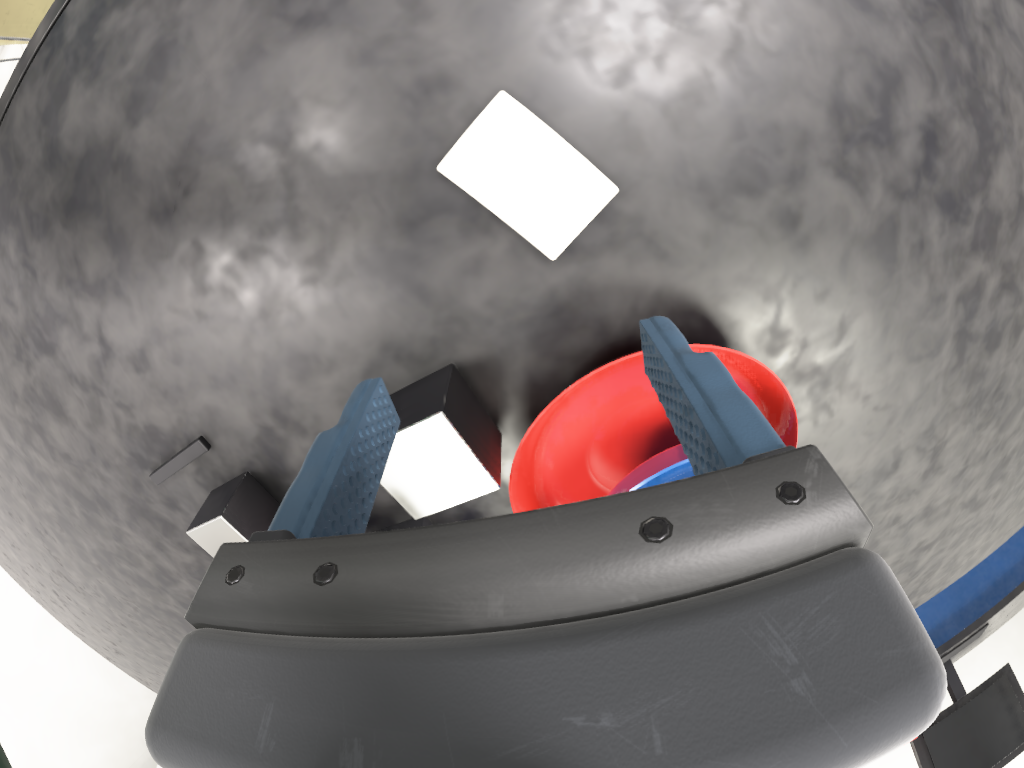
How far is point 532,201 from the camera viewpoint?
245 millimetres

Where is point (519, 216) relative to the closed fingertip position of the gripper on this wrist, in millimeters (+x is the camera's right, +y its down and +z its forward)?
(4, -94, 97)

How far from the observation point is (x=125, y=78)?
0.182m

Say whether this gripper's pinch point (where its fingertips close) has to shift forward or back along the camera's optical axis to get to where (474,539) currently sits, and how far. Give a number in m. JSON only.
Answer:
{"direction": "back", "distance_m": 0.089}

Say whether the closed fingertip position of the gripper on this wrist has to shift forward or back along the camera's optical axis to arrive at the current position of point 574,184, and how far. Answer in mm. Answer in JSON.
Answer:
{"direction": "forward", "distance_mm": 87}

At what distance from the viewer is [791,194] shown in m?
0.240

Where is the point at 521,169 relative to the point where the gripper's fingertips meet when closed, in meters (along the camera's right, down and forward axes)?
(0.005, -0.118, 0.083)

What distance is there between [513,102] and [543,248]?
0.291 feet

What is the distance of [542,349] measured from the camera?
300 mm

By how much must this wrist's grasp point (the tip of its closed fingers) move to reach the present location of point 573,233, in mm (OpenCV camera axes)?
(36, -85, 102)

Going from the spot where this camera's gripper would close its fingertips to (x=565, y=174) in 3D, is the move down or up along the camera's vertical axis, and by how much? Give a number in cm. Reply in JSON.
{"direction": "up", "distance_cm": 11.6}

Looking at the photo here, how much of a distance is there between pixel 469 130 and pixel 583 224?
0.282 ft

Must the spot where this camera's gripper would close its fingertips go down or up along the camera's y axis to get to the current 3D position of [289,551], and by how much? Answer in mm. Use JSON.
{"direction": "down", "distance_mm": 33}

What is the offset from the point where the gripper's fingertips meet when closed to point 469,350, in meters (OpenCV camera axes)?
(-0.029, -0.019, 0.148)

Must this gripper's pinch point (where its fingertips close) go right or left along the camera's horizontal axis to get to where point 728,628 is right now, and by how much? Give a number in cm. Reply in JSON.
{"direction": "right", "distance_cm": 2.4}

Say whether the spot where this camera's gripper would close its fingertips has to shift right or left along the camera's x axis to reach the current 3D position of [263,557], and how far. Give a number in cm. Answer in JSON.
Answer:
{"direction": "left", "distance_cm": 4.5}

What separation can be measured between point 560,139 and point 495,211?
0.186 ft

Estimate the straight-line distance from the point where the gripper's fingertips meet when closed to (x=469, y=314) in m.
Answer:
0.143

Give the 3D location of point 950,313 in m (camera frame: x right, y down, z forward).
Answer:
(0.411, -0.066, 0.276)

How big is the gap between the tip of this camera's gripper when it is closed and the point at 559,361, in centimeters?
15.6
